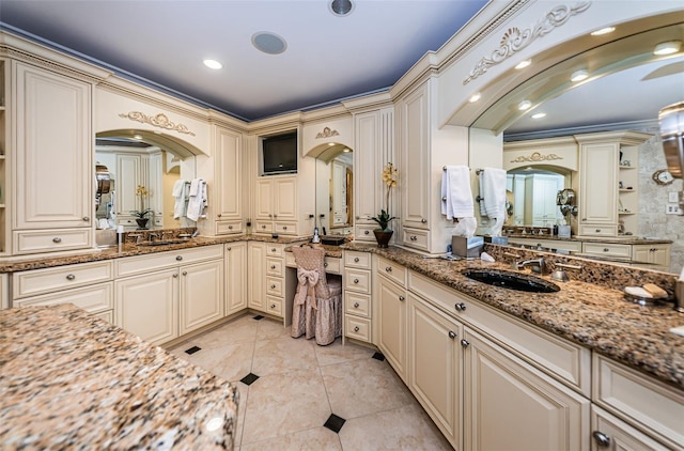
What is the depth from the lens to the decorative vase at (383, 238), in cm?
233.3
